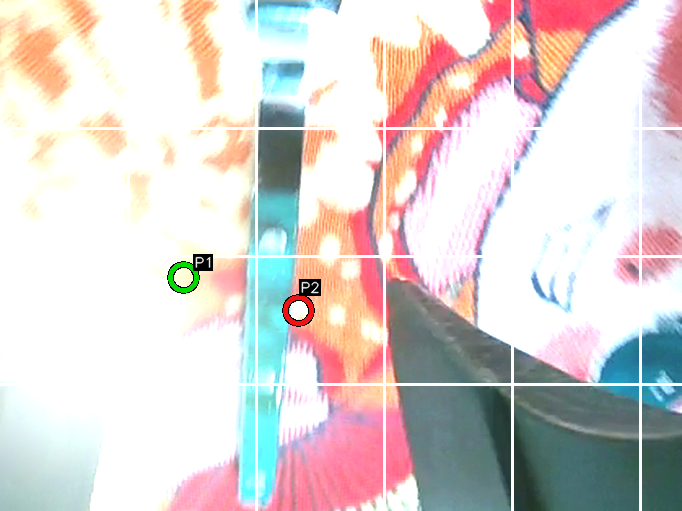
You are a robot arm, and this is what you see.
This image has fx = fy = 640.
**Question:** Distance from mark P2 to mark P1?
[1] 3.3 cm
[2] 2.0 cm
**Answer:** [1]

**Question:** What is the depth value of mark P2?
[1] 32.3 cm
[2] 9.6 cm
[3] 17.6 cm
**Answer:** [3]

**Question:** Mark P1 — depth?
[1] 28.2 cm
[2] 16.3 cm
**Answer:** [2]

